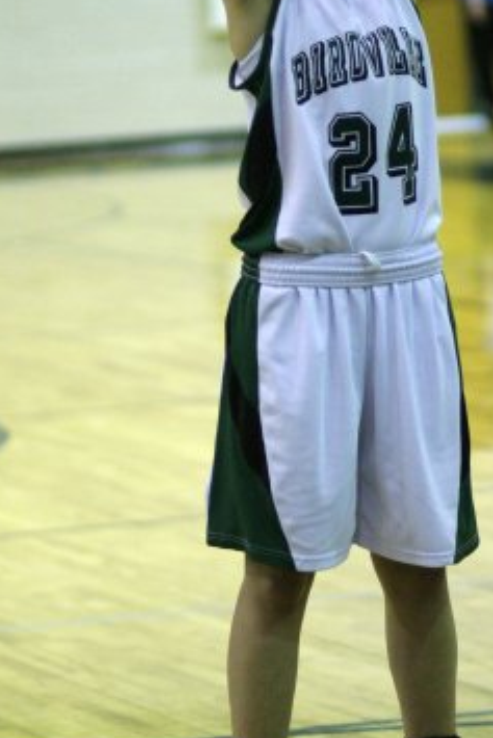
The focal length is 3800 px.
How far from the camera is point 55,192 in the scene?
24171 millimetres

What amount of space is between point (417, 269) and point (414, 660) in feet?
1.92

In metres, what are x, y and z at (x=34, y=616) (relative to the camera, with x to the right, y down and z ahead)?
(-0.46, 0.54, 8.30)

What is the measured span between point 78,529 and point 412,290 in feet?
14.2

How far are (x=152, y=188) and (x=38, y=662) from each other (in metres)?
16.4

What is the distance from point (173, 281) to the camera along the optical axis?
16.9 m

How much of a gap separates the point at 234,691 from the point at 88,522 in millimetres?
4279

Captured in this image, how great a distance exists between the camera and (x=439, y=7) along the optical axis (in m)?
28.5

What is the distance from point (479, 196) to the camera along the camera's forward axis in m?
21.2

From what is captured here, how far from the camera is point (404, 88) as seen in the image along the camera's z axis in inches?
213

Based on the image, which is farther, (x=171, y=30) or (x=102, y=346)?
(x=171, y=30)

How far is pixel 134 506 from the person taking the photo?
1003 centimetres

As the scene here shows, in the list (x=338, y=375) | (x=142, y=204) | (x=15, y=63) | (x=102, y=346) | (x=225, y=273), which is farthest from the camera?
(x=15, y=63)

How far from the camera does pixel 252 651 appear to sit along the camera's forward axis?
17.9ft

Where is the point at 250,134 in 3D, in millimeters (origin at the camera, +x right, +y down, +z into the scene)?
(6, -327, 5282)

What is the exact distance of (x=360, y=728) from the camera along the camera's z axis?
6.76 metres

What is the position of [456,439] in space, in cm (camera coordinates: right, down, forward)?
(30, 10, 547)

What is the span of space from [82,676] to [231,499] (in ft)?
6.77

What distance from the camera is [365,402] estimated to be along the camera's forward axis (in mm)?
5414

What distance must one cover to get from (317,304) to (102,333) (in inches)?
374

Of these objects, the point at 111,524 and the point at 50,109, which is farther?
the point at 50,109

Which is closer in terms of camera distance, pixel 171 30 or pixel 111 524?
pixel 111 524

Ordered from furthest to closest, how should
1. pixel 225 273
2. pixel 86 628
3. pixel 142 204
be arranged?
pixel 142 204 > pixel 225 273 > pixel 86 628
